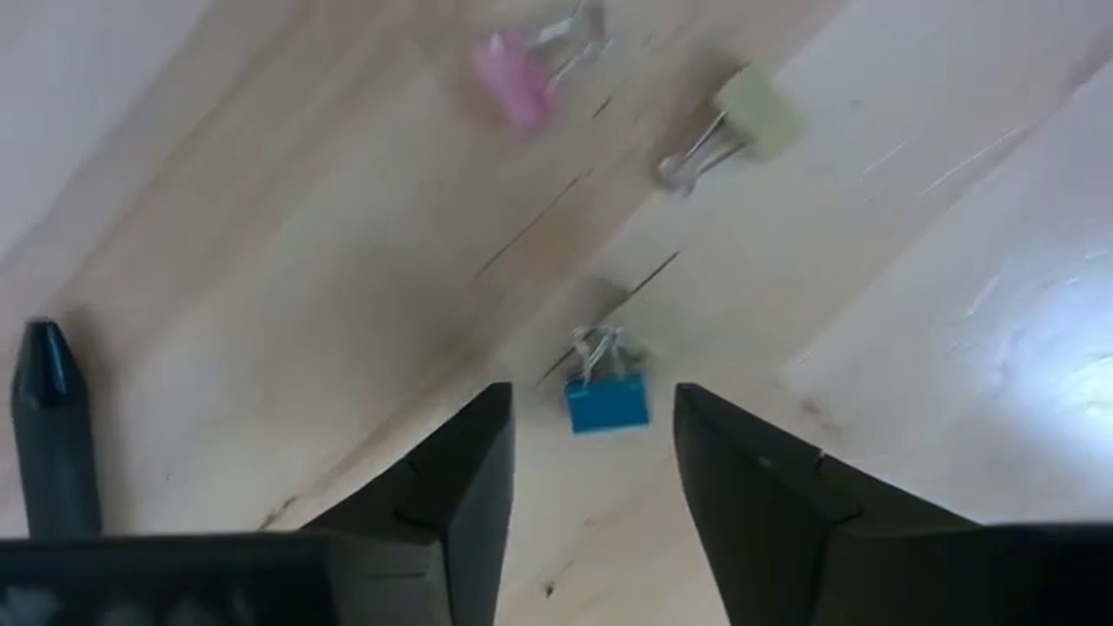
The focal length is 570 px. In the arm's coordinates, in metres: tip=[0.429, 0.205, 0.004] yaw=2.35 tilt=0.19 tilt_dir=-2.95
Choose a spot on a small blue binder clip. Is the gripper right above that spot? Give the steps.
Small blue binder clip: at (606, 404)
Spot straight below the gripper: (606, 408)
Error right in the image ≈ 0.000 m
Error up in the image ≈ 0.000 m
Image right, in the arm's axes = (cos(yaw), sin(yaw)) = (cos(2.35), sin(2.35)) = (-0.703, 0.711)
Image up, in the arm's axes = (-sin(yaw), cos(yaw)) = (-0.711, -0.703)
Move = error right × image right + error up × image up = 0.000 × (-0.703, 0.711) + 0.000 × (-0.711, -0.703) = (0.000, 0.000) m
Goal = tip + move = (0.429, 0.205) + (0.000, 0.000) = (0.429, 0.205) m
Length of the move = √(0.000² + 0.000²) = 0.000 m
Lined up (within 0.02 m)? 0.000 < 0.02, so yes
